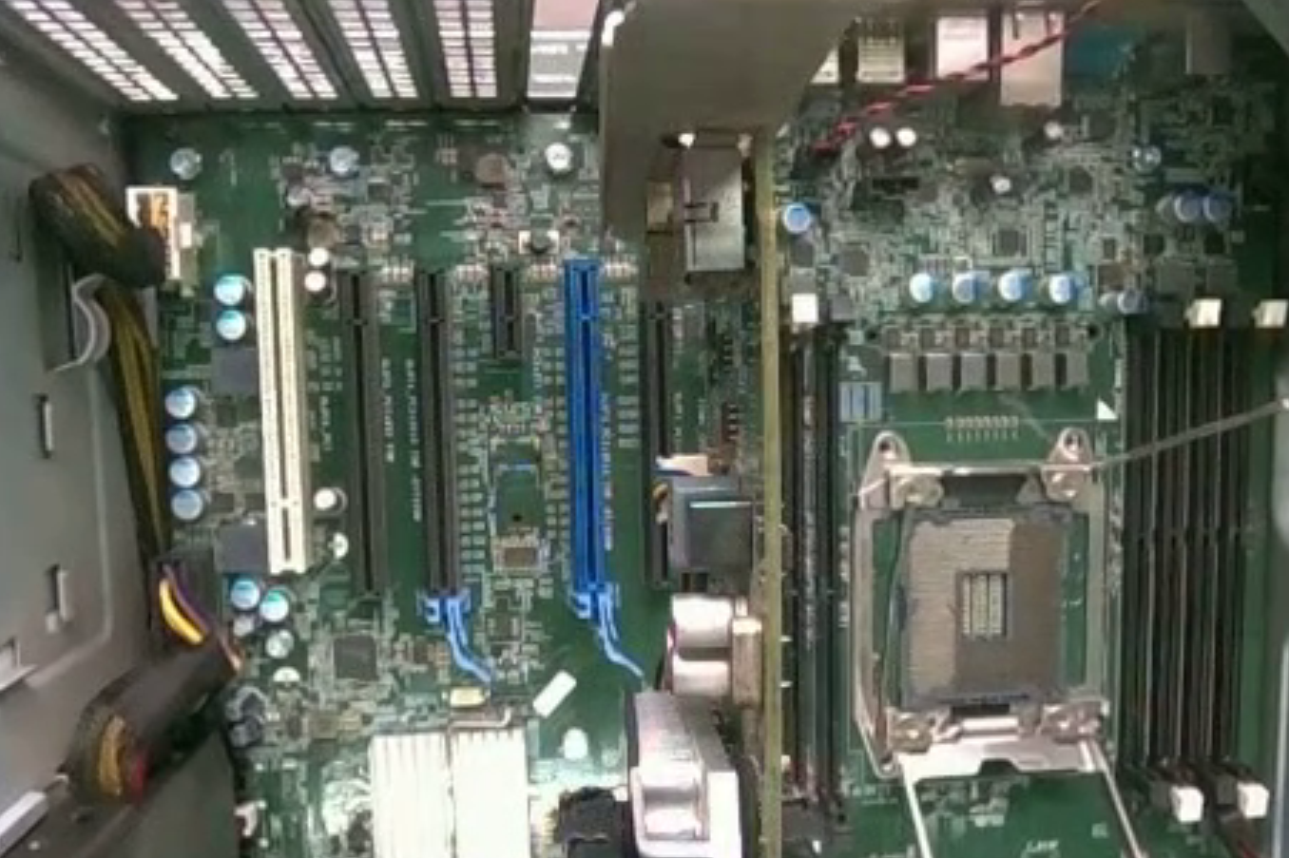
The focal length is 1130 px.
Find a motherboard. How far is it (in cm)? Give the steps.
Position in the image: (466, 417)
Edges: (174, 538), (1262, 496)
Size in the image = √((1262 - 174)² + (538 - 496)²) = 1089 px
Physical size ≈ 31.8 cm
Depth = focal length · physical size / size in the image = 1130 · 31.8 / 1089 = 33.0 cm
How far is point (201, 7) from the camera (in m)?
0.218
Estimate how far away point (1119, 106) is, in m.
0.322
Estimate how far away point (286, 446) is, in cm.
29.7
